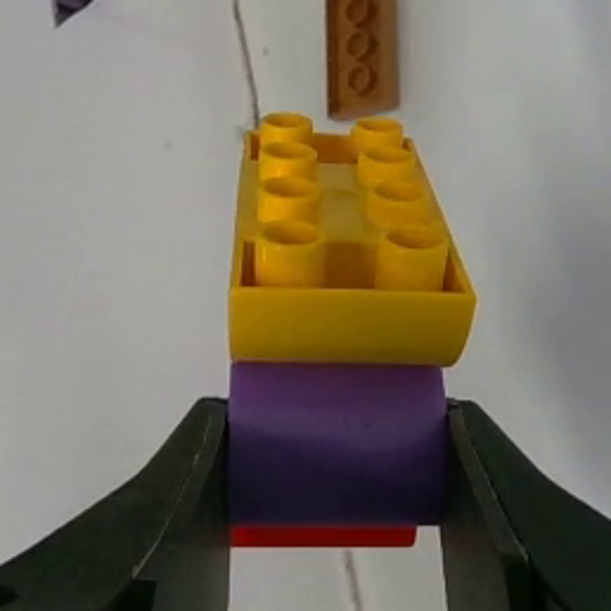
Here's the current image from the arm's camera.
Hey, how wide's the small purple brick at [335, 446]? Report lengths in centimeters.
3.0
how far away is the orange-brown studded plastic brick at [363, 3] from the small purple brick at [335, 446]
Report lengths in centimeters.
32.5
Let me know the depth of the small purple brick at [335, 446]. Report lengths in centimeters.
12.9
